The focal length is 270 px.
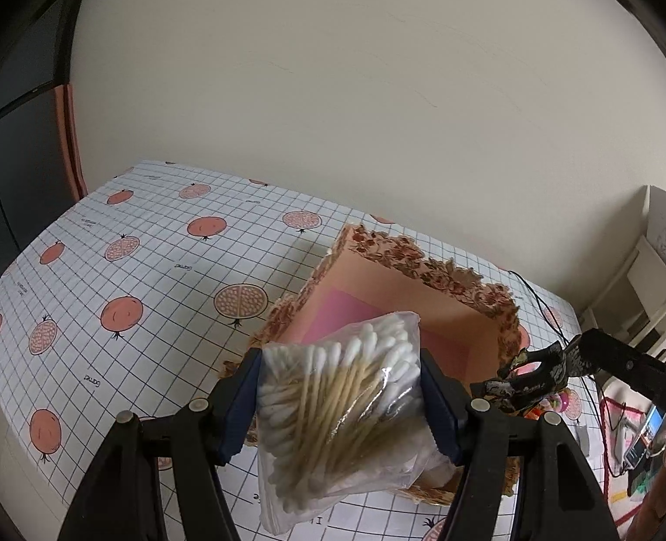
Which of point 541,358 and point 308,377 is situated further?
point 541,358

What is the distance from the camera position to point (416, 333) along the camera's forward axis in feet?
0.363

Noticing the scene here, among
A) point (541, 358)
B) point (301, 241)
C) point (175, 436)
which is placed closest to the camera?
point (175, 436)

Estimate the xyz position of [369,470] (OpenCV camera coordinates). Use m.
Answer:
(0.014, 0.074, 0.079)

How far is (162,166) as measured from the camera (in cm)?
58.8

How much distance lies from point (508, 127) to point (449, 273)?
0.349 m

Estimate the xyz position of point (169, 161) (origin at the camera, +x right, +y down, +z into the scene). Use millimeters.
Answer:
(-501, -341, 660)

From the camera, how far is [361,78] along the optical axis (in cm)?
41.4

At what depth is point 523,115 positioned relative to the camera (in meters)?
0.344

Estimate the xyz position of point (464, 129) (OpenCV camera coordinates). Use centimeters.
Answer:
(24.5, -27.1, 41.1)

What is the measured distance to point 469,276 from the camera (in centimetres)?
28.0

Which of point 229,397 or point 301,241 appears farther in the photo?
point 301,241

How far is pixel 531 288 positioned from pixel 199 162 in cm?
90.6

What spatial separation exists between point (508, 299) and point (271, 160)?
0.551 meters

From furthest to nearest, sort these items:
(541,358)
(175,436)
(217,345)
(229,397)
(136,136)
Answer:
(136,136) > (217,345) > (541,358) > (229,397) > (175,436)

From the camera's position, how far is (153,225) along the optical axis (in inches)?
16.17

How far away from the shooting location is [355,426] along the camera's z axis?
0.274 ft

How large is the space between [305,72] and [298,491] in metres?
0.606

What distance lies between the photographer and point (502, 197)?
0.458m

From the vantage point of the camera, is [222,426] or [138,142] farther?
[138,142]

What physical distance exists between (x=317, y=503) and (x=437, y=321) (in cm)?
29.9

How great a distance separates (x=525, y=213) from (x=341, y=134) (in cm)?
42.2

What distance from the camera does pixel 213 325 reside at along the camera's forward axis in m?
0.300
